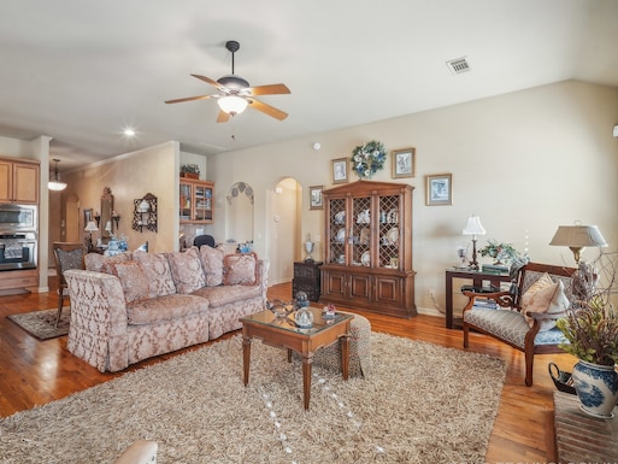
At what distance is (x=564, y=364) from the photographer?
3403 mm

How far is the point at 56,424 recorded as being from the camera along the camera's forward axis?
202cm

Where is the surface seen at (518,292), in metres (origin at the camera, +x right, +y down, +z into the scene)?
(2.20, 0.63, 3.74)

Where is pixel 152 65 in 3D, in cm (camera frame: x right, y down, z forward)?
(-165, -175, 332)

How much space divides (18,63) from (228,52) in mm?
2246

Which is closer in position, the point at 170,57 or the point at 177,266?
the point at 170,57

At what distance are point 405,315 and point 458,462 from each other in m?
2.95

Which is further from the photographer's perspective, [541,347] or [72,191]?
[72,191]

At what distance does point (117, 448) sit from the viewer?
1853 mm

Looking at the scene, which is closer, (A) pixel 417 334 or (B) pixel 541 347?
(B) pixel 541 347

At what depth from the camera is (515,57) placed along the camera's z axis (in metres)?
3.44

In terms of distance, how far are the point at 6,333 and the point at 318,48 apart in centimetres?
474

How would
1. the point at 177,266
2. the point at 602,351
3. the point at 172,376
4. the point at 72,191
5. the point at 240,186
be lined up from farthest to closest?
the point at 72,191
the point at 240,186
the point at 177,266
the point at 172,376
the point at 602,351

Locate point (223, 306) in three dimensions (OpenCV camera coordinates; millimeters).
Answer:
(-1003, 858, 3777)

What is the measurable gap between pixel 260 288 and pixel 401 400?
2266 mm

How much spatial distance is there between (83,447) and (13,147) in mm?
6765

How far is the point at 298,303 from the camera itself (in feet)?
9.29

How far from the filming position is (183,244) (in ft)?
23.3

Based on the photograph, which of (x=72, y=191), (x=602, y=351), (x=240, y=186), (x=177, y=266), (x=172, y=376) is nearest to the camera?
(x=602, y=351)

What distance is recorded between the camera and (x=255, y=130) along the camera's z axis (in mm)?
5861

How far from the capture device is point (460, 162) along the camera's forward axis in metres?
4.78

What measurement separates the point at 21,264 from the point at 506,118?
8.14 m

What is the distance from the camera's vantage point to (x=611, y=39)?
9.89ft
